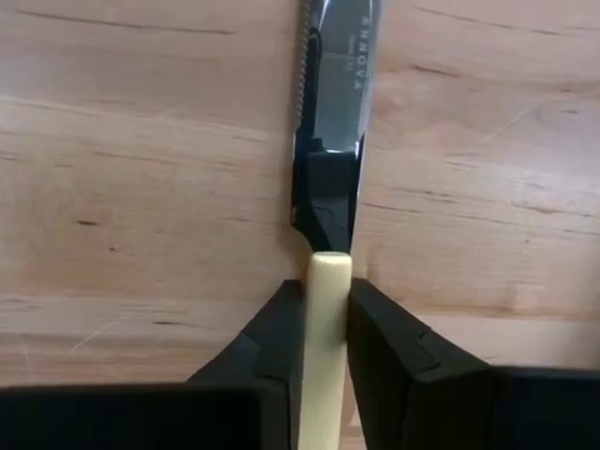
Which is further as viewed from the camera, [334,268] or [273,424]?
[334,268]

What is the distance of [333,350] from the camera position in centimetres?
10.1

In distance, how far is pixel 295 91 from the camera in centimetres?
8.4

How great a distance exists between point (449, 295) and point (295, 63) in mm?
75

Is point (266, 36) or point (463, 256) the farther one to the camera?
point (463, 256)

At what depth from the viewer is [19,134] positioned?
7.6 centimetres

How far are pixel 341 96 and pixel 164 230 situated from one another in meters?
0.048

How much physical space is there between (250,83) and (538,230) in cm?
8.6

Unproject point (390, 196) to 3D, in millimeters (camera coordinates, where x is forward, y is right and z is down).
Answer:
(99, 22, -7)

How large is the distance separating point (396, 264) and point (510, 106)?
0.151 ft

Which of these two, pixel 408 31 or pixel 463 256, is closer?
pixel 408 31

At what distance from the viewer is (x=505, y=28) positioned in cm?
8.9

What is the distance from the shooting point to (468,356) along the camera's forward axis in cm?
6.5

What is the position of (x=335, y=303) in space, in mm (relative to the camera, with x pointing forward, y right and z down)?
(97, 8, 19)

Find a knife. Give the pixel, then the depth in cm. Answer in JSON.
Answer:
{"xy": [331, 88], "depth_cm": 8.5}

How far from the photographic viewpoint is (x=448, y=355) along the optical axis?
0.065 metres

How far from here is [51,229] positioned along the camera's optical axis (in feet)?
0.275

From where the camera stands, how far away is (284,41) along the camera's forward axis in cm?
8.0
